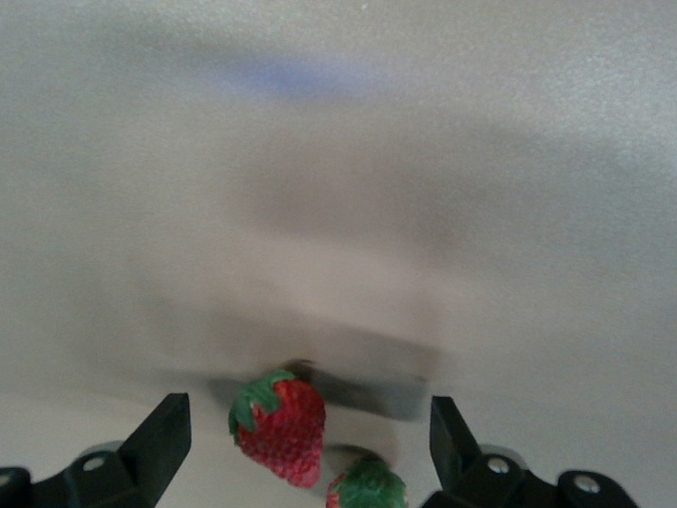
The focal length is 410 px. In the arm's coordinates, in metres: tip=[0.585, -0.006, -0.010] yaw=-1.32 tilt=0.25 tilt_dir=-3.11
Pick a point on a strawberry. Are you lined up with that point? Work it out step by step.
Strawberry: pixel (276, 418)
Going straight down, the gripper lands at: (314, 404)
Error right in the image: about -0.009 m
Error up in the image: about 0.019 m, ignoring height (the point only appears below the landing spot because of the viewpoint)
Image right, in the arm's axes = (cos(yaw), sin(yaw)) = (cos(-1.32), sin(-1.32)) = (0.248, -0.969)
Image up, in the arm's axes = (-sin(yaw), cos(yaw)) = (0.969, 0.248)
Move = error right * image right + error up * image up = -0.009 * (0.248, -0.969) + 0.019 * (0.969, 0.248) = (0.016, 0.013) m
Goal = tip + move = (0.585, -0.006) + (0.016, 0.013) = (0.601, 0.007) m
Length of the move = sqrt(0.016^2 + 0.013^2) = 0.021 m
Lined up (within 0.02 m)? 0.021 >= 0.02, so no
